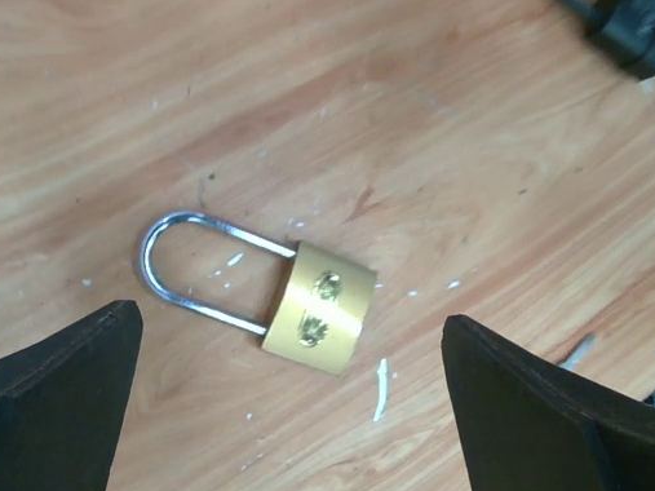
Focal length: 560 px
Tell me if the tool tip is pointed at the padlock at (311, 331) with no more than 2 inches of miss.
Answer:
No
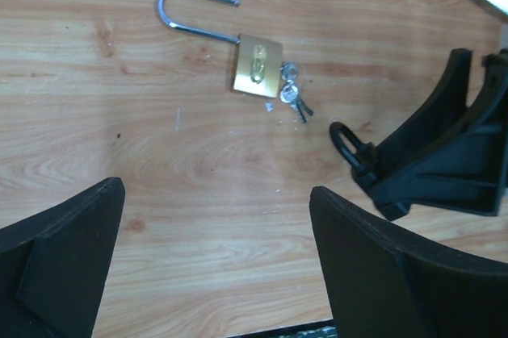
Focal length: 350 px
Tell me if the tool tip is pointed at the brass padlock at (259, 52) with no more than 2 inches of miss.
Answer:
No
